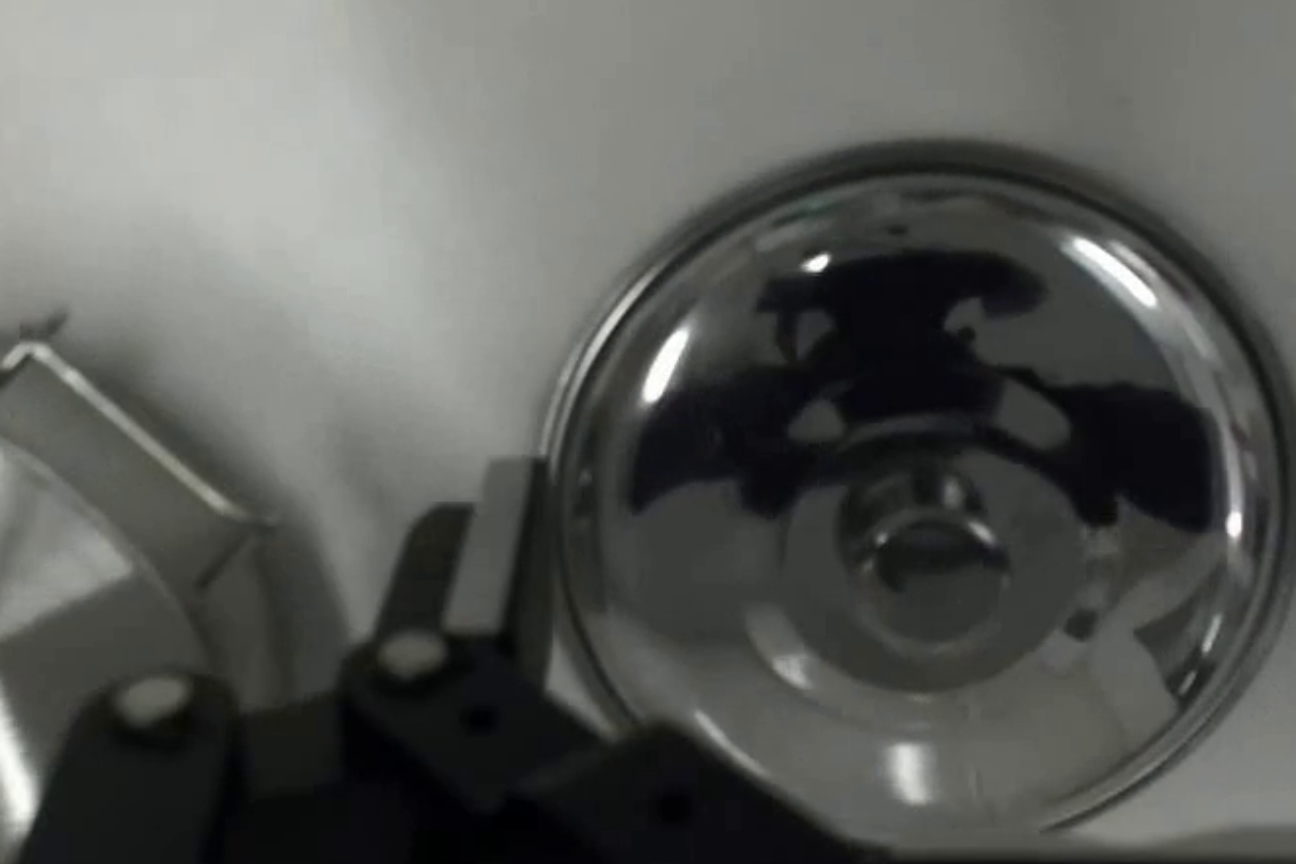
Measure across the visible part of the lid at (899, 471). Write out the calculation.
Real size ≈ 9.2 cm
Endpoints: (601, 323), (1261, 650)
Size in the image = √((1261 − 601)² + (650 − 323)²) = 737 px
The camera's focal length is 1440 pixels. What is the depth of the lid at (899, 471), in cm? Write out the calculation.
Depth = focal length × real size ÷ size in the image = 1440 × 9.2 ÷ 737 = 18.0 cm
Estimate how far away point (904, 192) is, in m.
0.170
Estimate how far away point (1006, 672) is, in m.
0.186
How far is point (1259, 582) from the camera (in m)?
0.178
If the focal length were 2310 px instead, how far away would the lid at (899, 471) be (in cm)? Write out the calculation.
Depth = focal length × real size ÷ size in the image = 2310 × 9.2 ÷ 737 = 28.8 cm
